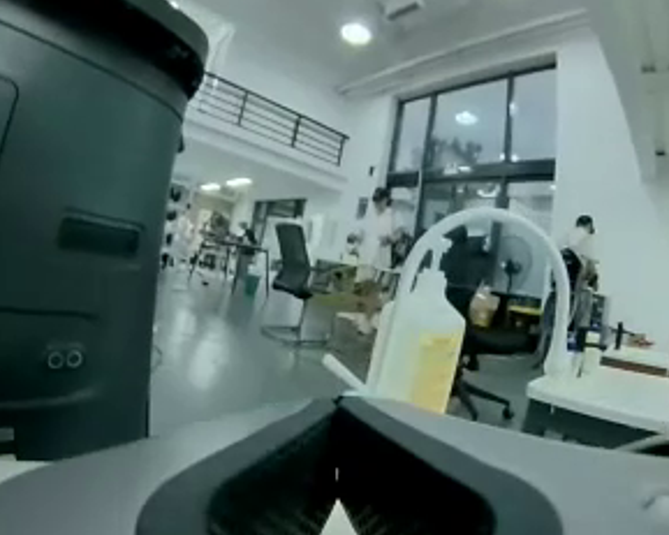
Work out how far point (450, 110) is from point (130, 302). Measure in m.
6.41

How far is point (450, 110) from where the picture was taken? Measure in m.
5.68

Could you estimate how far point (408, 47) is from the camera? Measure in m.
5.34

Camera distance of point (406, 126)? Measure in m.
6.35

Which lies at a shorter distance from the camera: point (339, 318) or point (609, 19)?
point (609, 19)

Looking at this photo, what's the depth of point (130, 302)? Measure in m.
0.47

